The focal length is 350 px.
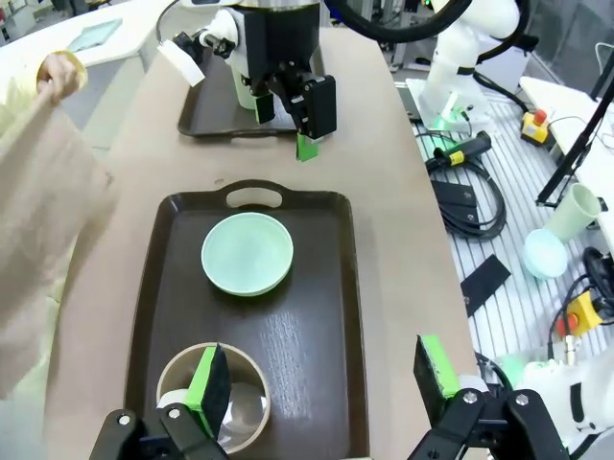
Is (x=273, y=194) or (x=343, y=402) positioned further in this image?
(x=273, y=194)

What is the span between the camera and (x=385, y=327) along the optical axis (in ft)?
1.42

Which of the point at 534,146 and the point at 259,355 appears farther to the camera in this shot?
the point at 534,146

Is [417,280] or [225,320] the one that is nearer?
[225,320]

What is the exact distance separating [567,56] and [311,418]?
3.88 meters

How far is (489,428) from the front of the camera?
0.270 feet

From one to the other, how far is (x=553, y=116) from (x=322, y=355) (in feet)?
3.26

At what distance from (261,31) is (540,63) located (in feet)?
12.82

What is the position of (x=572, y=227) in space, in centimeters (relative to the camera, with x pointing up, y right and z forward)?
(1.7, 56.0, 58.0)

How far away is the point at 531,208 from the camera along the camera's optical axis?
2.392 ft

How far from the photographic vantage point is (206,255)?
41.8 cm

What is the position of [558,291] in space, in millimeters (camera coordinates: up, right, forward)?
(-123, 553, 613)

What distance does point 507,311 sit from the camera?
0.59 meters

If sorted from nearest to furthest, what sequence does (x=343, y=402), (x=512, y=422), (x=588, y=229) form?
(x=512, y=422)
(x=343, y=402)
(x=588, y=229)

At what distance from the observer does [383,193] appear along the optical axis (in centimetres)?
55.0

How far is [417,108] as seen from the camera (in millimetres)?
897

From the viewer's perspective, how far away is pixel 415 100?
0.91m

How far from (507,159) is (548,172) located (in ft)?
0.47

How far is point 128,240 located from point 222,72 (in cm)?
45.7

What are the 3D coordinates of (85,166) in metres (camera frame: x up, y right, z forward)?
(0.113, -0.358, 0.482)

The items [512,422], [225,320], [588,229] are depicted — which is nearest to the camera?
[512,422]

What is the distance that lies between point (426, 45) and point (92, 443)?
3.28 m

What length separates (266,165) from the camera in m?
0.57
